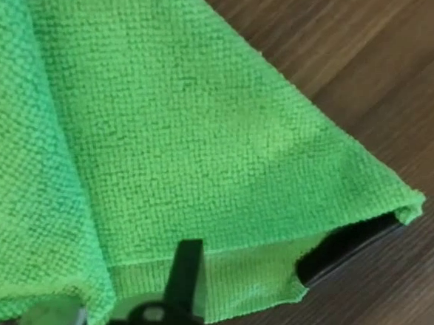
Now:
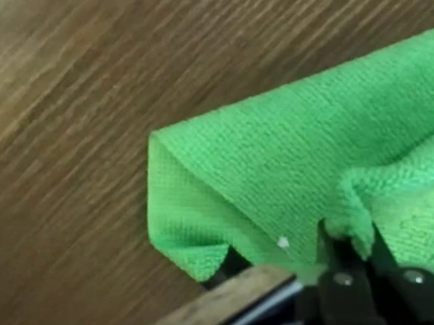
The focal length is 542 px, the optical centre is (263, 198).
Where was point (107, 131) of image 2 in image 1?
out of view
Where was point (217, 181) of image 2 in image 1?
out of view
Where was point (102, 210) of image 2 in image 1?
out of view
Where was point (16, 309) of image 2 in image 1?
out of view
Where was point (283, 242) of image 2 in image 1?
out of view
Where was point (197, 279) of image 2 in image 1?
out of view
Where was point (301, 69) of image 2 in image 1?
out of view
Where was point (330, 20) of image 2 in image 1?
out of view
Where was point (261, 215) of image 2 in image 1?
out of view
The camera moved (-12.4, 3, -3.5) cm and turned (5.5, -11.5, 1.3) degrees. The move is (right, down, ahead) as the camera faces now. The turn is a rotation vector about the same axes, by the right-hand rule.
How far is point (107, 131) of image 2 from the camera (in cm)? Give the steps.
Match in image 1: out of view, so can't triangulate
Depth ≈ 19.7 cm
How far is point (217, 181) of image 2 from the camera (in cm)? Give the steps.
Match in image 1: out of view, so can't triangulate
Depth ≈ 19.5 cm
